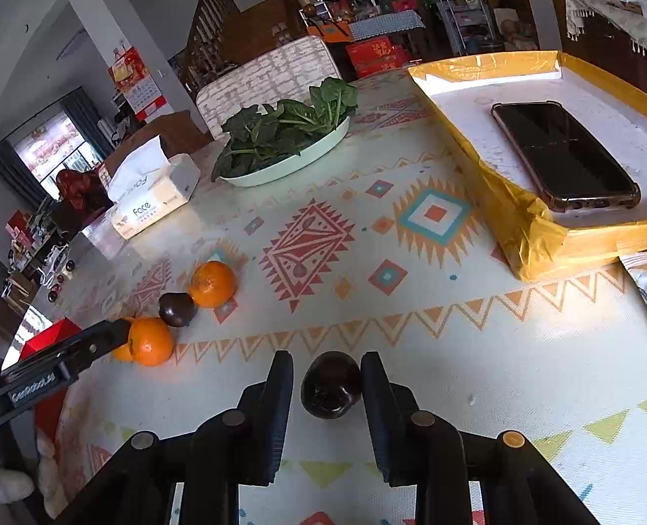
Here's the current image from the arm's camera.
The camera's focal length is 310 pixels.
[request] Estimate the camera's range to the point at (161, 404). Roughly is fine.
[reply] The depth is 17 cm.
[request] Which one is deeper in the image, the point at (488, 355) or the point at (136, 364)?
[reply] That's the point at (136, 364).
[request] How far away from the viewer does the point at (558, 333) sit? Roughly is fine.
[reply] Its depth is about 10 cm.
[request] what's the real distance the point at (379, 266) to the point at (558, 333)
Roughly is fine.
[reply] Just about 10 cm.
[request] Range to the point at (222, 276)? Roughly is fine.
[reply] 19 cm, roughly.
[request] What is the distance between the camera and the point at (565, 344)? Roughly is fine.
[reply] 10 cm.
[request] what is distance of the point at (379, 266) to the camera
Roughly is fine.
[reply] About 17 cm.
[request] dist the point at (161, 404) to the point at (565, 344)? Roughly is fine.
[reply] Estimated: 23 cm.
